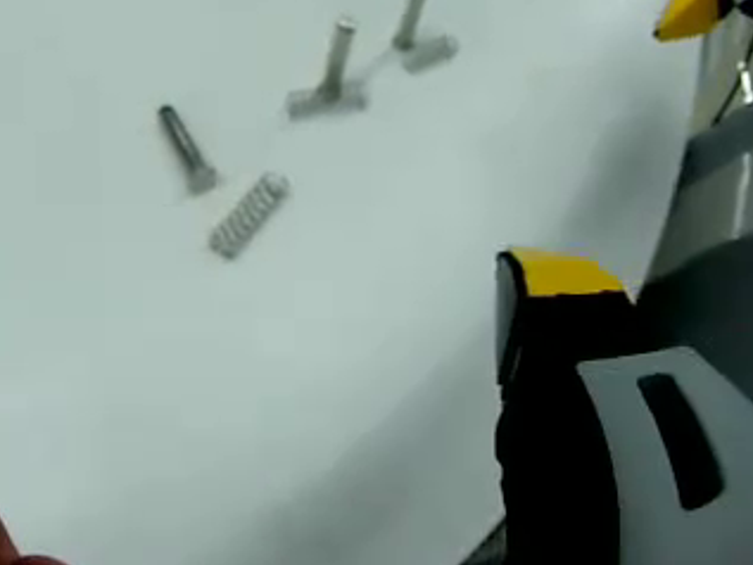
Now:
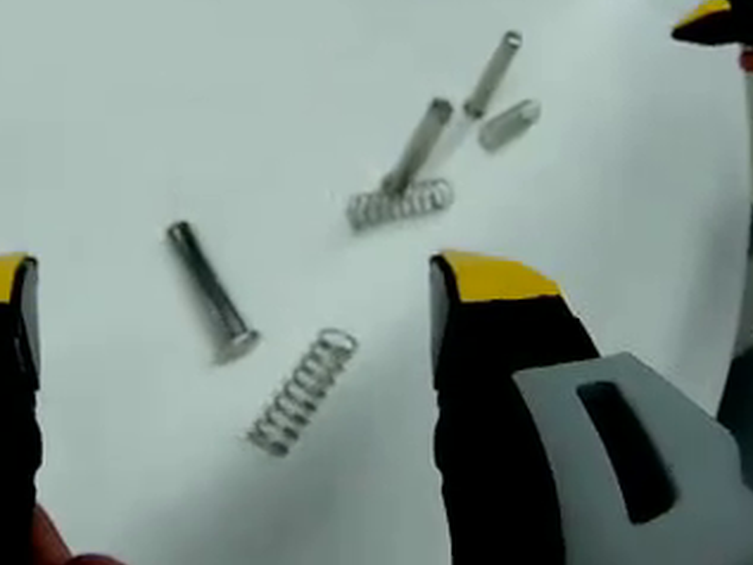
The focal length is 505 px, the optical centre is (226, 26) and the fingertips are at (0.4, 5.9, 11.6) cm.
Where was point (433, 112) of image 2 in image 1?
[340, 29]
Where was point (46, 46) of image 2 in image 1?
[78, 5]
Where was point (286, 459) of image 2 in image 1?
[234, 262]
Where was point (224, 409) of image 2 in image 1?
[189, 228]
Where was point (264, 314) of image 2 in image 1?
[223, 161]
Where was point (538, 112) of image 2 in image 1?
[458, 44]
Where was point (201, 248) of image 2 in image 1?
[181, 125]
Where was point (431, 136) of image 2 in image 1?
[344, 47]
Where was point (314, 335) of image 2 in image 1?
[258, 177]
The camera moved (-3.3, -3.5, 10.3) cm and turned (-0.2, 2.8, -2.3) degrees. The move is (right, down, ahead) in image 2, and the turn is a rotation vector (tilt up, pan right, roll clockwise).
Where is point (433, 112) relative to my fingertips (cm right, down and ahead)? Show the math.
Match in image 1: (340, 29)
Lens distortion: too large to triangulate
Depth ≈ 19.6 cm
Right of the camera ≈ 8.6 cm
Down from the camera ≈ 3.6 cm
From the fingertips = (right, down, depth) - fingertips = (8.6, 3.6, 19.6) - (0.4, 5.9, 11.6) = (8.2, -2.3, 8.0) cm
Would closing now pinch that exact spot? no
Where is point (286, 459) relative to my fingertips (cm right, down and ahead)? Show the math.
Match in image 1: (234, 262)
Lens distortion: too large to triangulate
Depth ≈ 12.5 cm
Right of the camera ≈ 2.1 cm
Down from the camera ≈ 14.9 cm
From the fingertips = (right, down, depth) - fingertips = (2.1, 14.9, 12.5) - (0.4, 5.9, 11.6) = (1.7, 9.0, 0.9) cm
Would closing now pinch that exact spot? no
